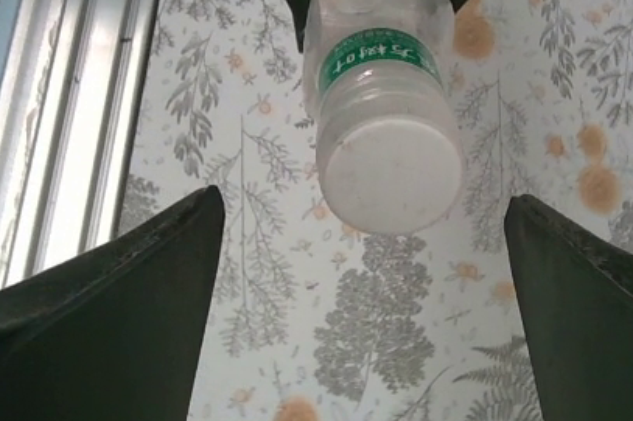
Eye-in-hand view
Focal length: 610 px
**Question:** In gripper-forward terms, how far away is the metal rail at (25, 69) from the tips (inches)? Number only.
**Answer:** 8.8

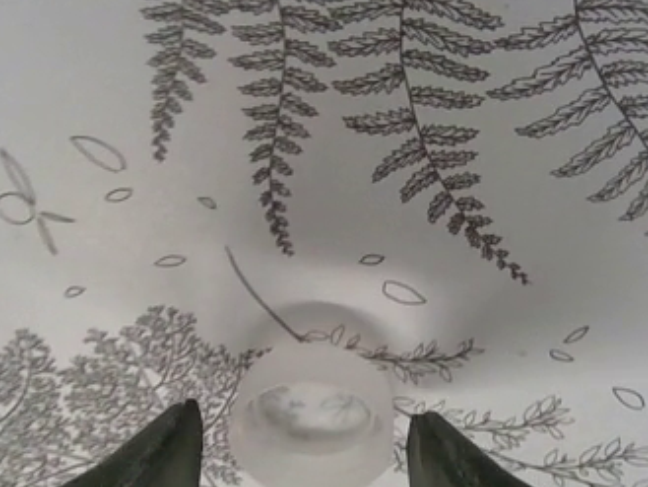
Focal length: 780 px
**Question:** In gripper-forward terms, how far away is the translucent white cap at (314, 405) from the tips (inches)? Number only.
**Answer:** 0.4

